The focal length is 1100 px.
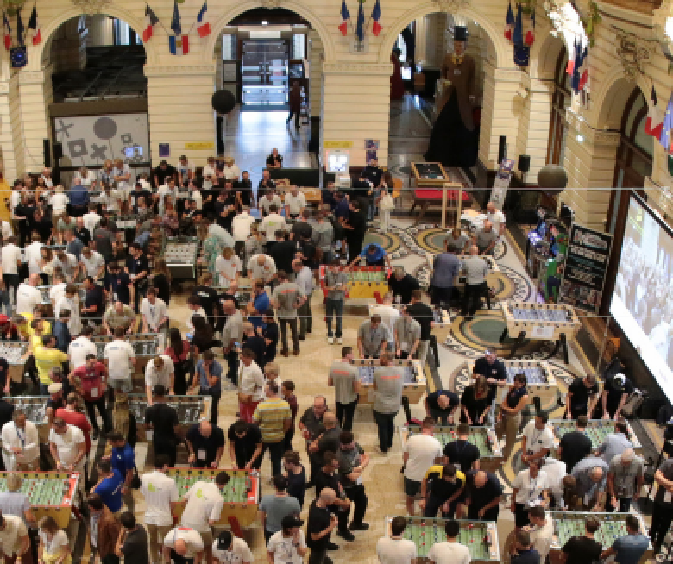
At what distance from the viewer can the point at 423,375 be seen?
16.3 meters

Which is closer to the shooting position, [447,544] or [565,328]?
[447,544]

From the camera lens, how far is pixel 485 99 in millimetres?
23827

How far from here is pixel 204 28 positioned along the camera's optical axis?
72.9 feet

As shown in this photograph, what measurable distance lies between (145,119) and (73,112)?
147cm

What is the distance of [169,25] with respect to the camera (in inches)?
875

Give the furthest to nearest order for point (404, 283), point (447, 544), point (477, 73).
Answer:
point (477, 73) > point (404, 283) > point (447, 544)

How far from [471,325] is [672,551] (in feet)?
22.2

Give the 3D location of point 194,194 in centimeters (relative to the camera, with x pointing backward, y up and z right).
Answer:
(-2066, 160, -266)

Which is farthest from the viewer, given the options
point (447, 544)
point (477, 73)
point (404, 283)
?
point (477, 73)

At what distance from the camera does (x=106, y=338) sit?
15.1m

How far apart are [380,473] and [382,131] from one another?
10.9 meters

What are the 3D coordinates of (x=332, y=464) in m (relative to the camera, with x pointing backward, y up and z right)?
(-11.64, -1.97, -0.05)

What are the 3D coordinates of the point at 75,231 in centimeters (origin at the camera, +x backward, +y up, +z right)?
(-1822, 81, -434)

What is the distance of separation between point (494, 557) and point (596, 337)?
7487 mm

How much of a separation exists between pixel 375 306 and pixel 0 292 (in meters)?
5.70

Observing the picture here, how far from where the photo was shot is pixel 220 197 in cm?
2030

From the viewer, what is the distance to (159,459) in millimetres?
12736

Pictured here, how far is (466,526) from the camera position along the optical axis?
11.5 m

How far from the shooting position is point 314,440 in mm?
12104

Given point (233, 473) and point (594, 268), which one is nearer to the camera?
point (233, 473)

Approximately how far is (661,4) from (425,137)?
13322 millimetres

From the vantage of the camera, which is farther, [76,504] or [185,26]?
[185,26]
